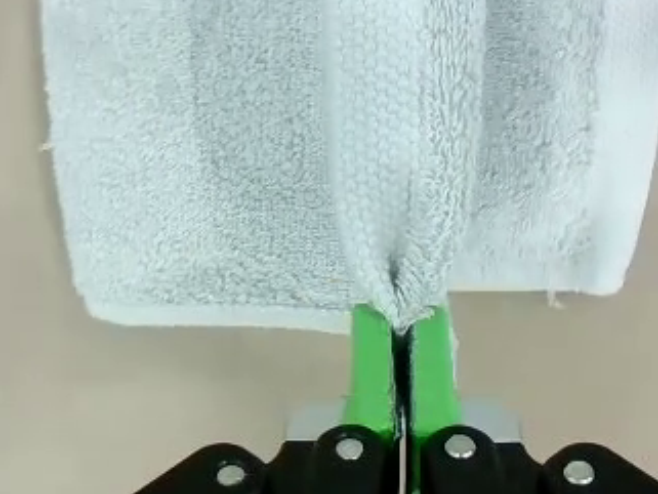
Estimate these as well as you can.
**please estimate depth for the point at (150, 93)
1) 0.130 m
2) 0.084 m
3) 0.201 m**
3)

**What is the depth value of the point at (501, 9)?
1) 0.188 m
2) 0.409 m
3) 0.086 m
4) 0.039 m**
1)

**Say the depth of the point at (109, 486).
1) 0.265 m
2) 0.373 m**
1)

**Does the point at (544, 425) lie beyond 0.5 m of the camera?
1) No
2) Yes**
1)

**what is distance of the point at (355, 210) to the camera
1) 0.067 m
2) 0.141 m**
2)

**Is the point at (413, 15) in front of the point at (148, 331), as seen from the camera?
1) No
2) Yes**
2)

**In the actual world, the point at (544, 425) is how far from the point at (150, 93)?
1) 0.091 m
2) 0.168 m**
2)

